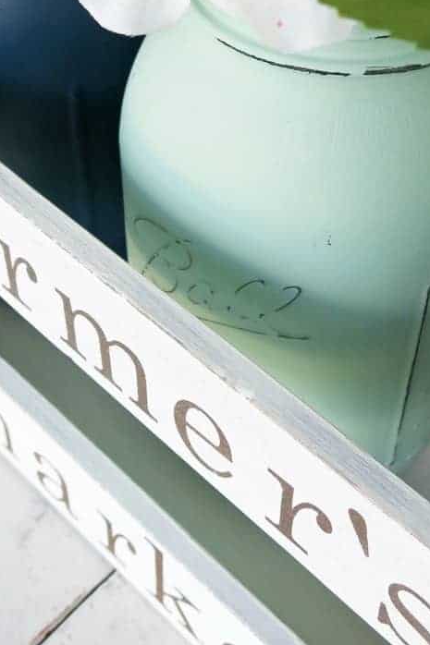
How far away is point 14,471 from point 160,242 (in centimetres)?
16

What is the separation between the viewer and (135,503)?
0.30 metres

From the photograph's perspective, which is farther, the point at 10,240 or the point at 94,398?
the point at 94,398

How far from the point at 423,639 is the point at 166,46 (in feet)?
0.46

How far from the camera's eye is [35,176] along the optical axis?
33 cm

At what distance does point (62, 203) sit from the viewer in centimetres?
34

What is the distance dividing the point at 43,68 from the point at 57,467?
0.13m

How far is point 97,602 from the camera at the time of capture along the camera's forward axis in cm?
36

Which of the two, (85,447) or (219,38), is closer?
(219,38)

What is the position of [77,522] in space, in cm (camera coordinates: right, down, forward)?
(-5, 7, 37)

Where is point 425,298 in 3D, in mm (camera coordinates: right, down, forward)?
(52, -6, 256)

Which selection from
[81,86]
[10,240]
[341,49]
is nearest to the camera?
[341,49]

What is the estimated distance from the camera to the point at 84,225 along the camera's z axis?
356mm

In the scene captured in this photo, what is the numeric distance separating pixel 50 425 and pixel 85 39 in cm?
12

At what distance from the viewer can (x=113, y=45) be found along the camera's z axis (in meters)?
0.30

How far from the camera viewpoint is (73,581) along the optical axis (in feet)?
1.21

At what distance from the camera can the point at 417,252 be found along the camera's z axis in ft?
0.79

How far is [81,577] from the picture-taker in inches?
14.6

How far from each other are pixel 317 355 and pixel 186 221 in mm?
50

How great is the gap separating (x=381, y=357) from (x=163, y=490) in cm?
10

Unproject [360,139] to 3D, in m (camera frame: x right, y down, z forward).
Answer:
(0.03, -0.04, 0.22)

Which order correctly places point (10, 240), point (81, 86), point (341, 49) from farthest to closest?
1. point (81, 86)
2. point (10, 240)
3. point (341, 49)

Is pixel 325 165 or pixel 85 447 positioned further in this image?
pixel 85 447
